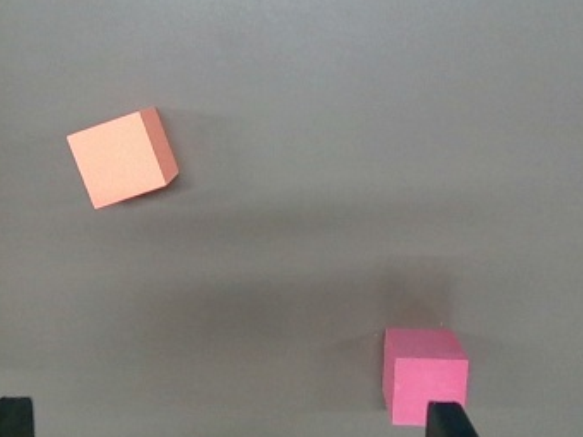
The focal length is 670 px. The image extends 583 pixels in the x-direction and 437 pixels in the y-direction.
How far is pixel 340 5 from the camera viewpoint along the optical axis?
53.0 centimetres

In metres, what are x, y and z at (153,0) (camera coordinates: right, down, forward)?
(-0.113, -0.178, 0.528)

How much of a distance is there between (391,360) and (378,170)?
0.158 meters

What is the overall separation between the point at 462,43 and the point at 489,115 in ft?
0.211

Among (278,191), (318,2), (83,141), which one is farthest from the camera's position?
(278,191)

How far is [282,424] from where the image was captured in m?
0.621

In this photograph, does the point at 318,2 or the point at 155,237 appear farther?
the point at 155,237

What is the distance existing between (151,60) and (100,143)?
0.091 metres

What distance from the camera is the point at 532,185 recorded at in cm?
56.7

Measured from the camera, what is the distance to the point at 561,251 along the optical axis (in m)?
0.581

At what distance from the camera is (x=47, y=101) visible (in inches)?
21.59

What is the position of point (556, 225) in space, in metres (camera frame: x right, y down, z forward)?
(0.226, 0.005, 0.575)

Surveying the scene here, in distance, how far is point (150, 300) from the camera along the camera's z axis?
0.592m

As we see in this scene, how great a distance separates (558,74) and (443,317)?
0.229 metres

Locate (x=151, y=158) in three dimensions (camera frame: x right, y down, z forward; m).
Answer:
(-0.106, -0.046, 0.498)

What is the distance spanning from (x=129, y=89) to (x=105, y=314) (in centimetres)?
20.1

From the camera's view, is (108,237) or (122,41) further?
(108,237)

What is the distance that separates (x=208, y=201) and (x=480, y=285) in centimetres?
24.8

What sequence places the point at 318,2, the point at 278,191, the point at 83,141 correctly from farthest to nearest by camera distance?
1. the point at 278,191
2. the point at 318,2
3. the point at 83,141

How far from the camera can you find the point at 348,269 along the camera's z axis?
58.5 centimetres

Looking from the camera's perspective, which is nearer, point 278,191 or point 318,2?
point 318,2

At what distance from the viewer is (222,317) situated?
596mm

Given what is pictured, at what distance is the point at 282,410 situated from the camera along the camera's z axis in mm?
618
